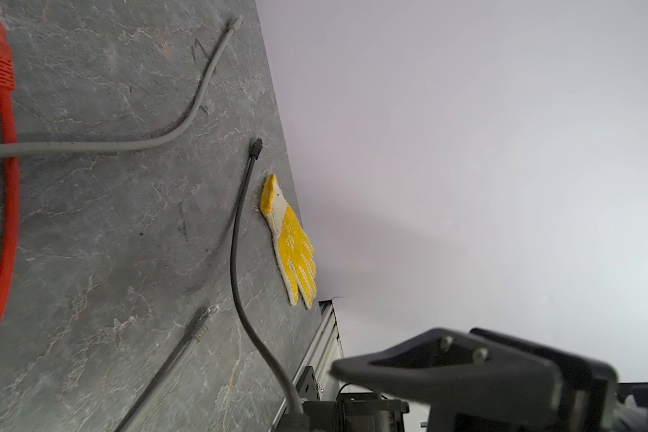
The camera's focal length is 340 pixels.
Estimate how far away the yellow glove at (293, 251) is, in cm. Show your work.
Real size ~ 22.3 cm
Opposite edges: (270, 175), (311, 306)
Size in the image = sqrt((311 - 270)**2 + (306 - 175)**2) = 137 px
Distance = focal length * real size / size in the image = 340 * 22.3 / 137 = 55.3 cm
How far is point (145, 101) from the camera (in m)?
0.289
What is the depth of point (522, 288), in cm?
63.6
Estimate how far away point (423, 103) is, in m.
0.601
